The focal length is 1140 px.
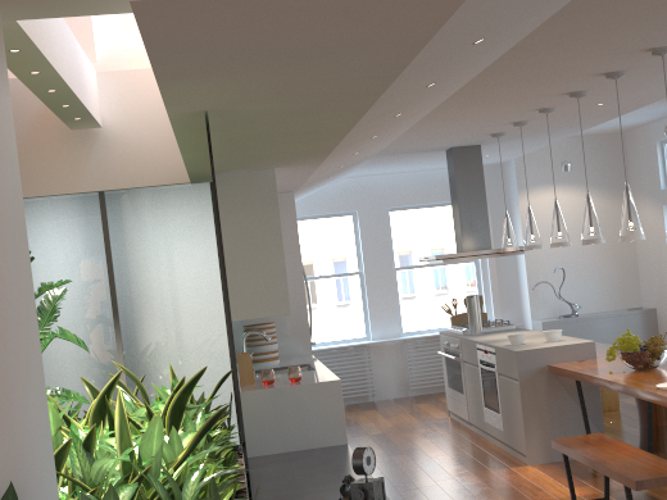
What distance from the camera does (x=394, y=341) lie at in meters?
12.9

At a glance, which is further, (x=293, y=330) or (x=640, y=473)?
(x=293, y=330)

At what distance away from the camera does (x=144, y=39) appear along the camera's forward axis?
10.6 ft

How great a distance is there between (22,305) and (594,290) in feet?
31.0

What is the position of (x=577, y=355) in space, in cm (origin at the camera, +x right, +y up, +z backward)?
(176, -76, -806)

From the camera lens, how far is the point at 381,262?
12863 mm

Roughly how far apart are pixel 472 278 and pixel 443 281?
0.35 meters

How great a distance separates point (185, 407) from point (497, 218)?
7.03 metres

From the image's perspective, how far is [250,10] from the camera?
9.89ft

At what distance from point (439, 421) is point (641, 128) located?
399 cm

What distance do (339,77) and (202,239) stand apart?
4.20 metres

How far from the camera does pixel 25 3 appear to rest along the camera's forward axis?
3981 mm

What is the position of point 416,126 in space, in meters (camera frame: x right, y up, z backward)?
(0.61, 0.90, -8.32)

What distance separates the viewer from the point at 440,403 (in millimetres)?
11962

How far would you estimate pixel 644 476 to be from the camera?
5.45 m

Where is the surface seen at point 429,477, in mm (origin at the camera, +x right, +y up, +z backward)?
(681, -1625, -8043)

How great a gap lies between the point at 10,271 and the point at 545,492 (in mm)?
4235

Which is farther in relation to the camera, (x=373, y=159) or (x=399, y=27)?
(x=373, y=159)

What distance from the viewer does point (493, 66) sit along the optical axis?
590 centimetres

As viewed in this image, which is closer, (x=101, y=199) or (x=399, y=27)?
(x=399, y=27)

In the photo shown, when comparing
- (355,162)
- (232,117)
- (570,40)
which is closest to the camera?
(232,117)

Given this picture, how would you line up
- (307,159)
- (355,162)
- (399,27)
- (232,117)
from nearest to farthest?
(399,27) < (232,117) < (307,159) < (355,162)

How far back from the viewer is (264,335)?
887 centimetres
